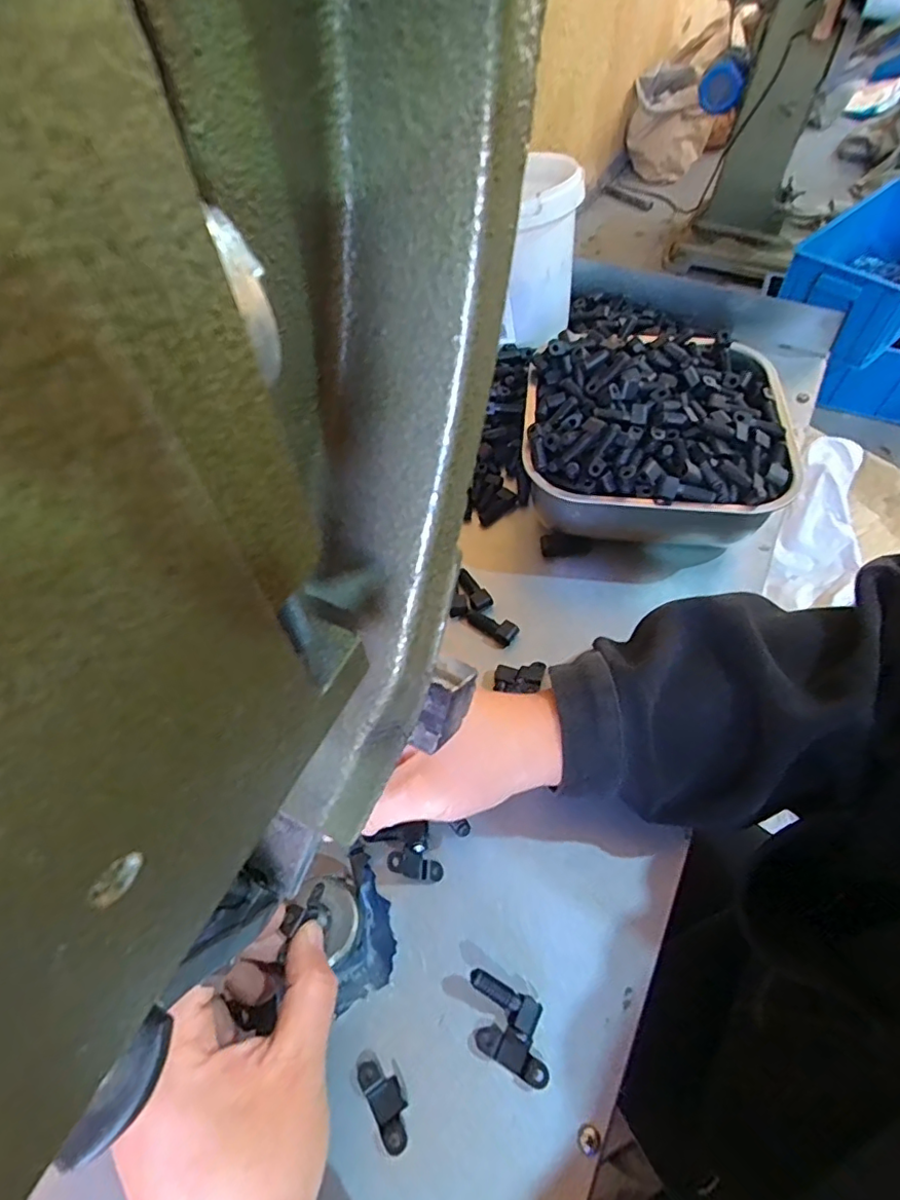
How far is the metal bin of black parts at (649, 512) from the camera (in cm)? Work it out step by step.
Endpoints: (522, 447), (799, 447)
Real size: about 20.3 cm
Apparent size = 799 - 522 = 277 px
Focal length: about 570 px
Distance from the camera = focal length * real size / apparent size = 570 * 20.3 / 277 = 41.8 cm
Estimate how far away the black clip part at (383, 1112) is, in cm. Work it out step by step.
Endpoints: (364, 1055), (403, 1152)
Real size: about 4.6 cm
Apparent size = sqrt((403 - 364)^2 + (1152 - 1055)^2) = 105 px
Distance from the camera = focal length * real size / apparent size = 570 * 4.6 / 105 = 25.0 cm
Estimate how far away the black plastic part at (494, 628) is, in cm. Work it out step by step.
Endpoints: (469, 612), (512, 643)
Real size: about 3.6 cm
Apparent size = sqrt((512 - 469)^2 + (643 - 612)^2) = 53 px
Distance from the camera = focal length * real size / apparent size = 570 * 3.6 / 53 = 38.7 cm
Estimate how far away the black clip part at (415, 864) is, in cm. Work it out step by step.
Endpoints: (387, 858), (443, 875)
Real size: about 3.0 cm
Apparent size = sqrt((443 - 387)^2 + (875 - 858)^2) = 59 px
Distance from the camera = focal length * real size / apparent size = 570 * 3.0 / 59 = 29.0 cm
